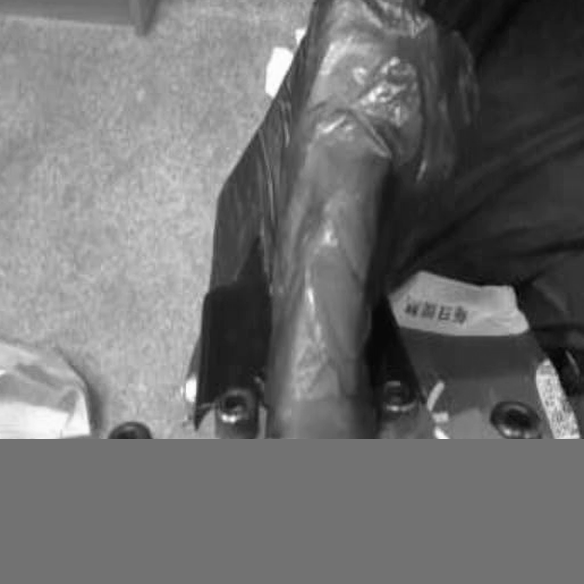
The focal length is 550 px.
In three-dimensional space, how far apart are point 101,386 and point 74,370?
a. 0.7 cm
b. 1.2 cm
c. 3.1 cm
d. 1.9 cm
c. 3.1 cm
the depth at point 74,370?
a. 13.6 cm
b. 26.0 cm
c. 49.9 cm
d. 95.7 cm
c. 49.9 cm
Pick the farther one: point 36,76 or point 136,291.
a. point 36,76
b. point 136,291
a. point 36,76
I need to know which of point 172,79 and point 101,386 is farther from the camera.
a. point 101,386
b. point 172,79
b. point 172,79
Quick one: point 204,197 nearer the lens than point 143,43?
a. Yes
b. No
a. Yes
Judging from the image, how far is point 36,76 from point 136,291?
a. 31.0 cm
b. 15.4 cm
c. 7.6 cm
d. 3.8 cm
a. 31.0 cm
